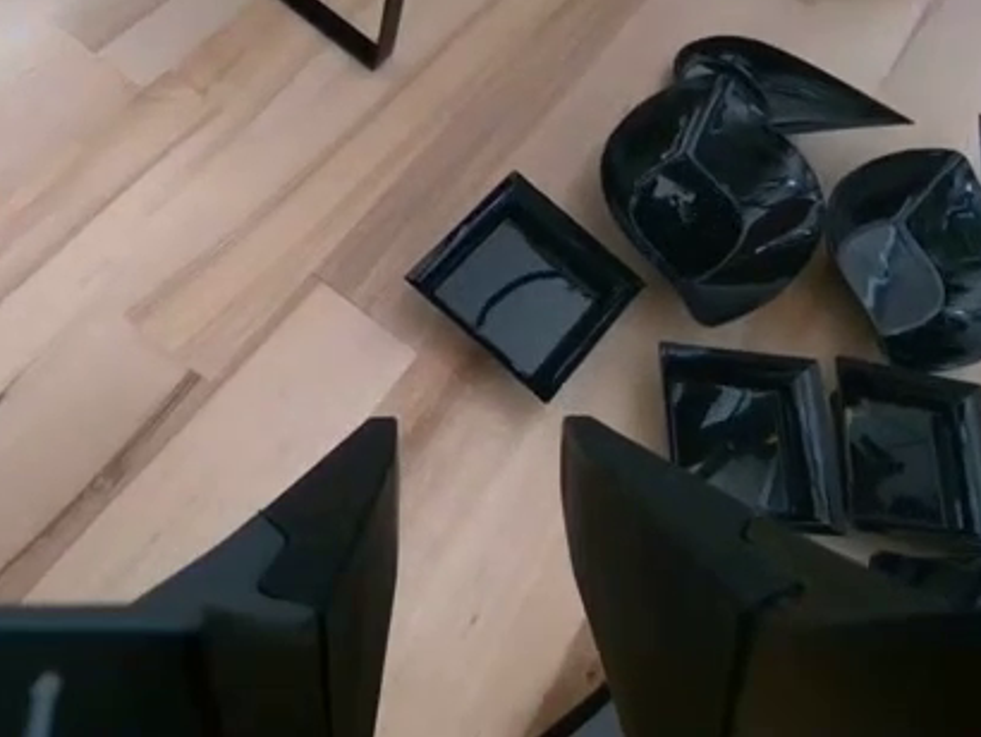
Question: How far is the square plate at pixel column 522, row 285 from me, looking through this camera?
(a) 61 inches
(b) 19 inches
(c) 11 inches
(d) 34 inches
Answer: c

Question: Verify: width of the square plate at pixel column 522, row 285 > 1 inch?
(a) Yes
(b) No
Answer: a

